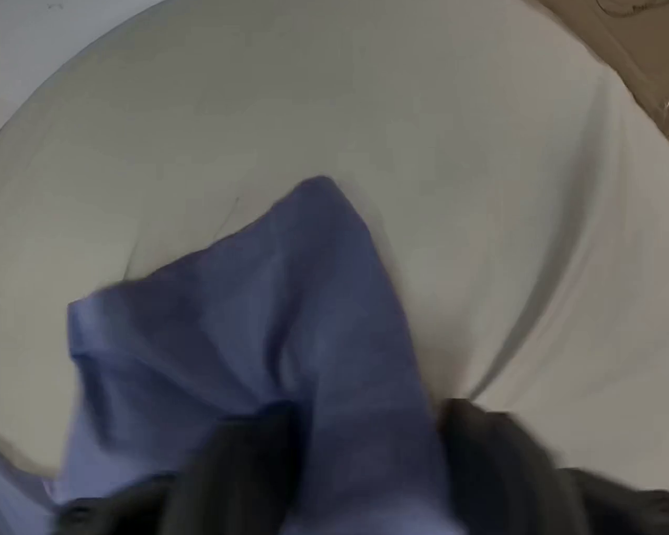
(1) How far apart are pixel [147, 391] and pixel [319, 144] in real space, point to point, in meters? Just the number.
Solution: 0.148
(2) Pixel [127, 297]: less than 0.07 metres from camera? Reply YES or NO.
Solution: NO
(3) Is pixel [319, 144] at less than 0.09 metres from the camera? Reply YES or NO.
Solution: NO
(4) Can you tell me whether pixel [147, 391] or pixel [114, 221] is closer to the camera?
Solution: pixel [147, 391]
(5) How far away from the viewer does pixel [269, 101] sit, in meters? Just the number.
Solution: 0.158
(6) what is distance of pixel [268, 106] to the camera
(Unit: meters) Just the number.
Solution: 0.156
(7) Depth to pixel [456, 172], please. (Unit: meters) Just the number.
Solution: 0.124
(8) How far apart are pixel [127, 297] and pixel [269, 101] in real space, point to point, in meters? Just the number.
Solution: 0.132
